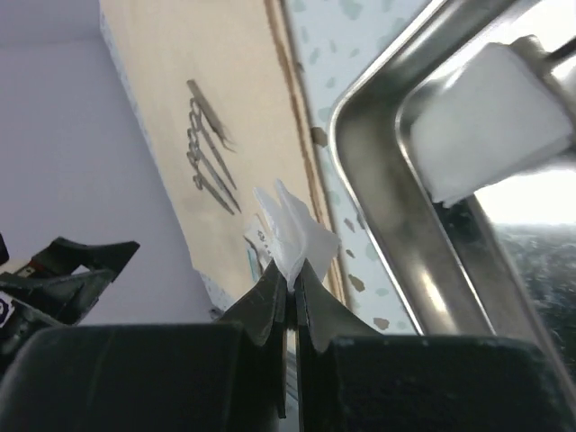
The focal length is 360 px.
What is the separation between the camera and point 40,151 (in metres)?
0.776

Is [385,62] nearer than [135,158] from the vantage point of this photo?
Yes

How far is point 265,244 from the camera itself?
428 mm

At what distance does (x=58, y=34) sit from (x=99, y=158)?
0.274 meters

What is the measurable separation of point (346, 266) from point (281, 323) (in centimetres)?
23.1

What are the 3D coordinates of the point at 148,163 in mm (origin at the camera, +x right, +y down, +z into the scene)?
(-367, -146, 881)

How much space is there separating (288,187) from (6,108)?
2.525 ft

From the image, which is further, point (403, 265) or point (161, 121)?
point (161, 121)

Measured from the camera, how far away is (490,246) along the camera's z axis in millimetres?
181

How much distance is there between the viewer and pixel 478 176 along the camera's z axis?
0.160 metres

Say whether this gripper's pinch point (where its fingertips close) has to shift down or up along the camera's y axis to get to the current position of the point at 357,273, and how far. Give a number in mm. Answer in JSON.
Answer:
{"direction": "down", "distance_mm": 25}

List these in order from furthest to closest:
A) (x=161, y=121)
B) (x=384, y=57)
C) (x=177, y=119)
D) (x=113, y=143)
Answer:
(x=113, y=143)
(x=161, y=121)
(x=177, y=119)
(x=384, y=57)

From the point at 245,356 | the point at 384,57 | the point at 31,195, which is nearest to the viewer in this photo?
the point at 245,356

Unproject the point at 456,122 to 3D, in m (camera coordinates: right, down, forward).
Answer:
(0.074, -0.045, 0.161)

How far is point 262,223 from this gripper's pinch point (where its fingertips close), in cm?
26.7

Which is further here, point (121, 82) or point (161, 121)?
point (121, 82)

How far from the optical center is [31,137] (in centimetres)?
76.9

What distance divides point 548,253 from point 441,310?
6.1cm

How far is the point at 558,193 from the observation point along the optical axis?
0.144 m

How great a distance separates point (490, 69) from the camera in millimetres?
140

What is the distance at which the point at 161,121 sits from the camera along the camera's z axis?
63.2 centimetres

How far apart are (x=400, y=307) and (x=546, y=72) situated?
182 millimetres

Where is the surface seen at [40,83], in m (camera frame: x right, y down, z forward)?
(-0.567, -0.308, 0.778)

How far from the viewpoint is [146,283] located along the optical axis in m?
0.873

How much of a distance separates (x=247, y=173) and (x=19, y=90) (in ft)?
2.280

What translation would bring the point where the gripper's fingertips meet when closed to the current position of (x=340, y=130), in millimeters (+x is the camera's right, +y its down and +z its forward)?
(25, -66, 37)

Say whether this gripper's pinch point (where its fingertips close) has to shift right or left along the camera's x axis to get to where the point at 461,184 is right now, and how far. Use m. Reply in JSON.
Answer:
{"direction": "right", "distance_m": 0.081}
